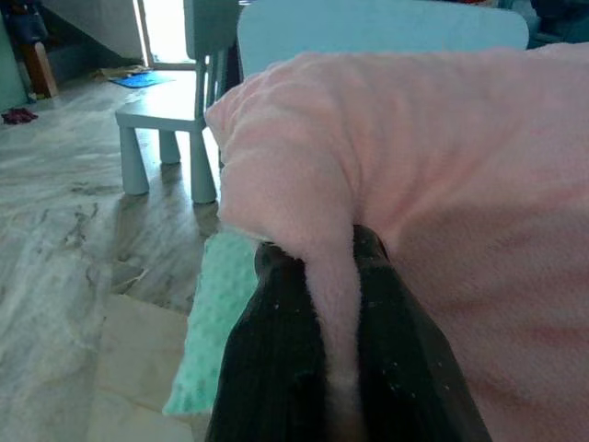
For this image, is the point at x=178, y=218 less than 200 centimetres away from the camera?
Yes.
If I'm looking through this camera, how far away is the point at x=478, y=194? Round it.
10 centimetres.
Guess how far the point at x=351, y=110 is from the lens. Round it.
11 centimetres.
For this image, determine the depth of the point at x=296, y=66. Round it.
13 centimetres.
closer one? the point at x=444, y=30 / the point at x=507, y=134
The point at x=507, y=134.
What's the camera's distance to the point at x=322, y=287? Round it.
6 centimetres.
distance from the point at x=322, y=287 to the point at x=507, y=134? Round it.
9 centimetres.
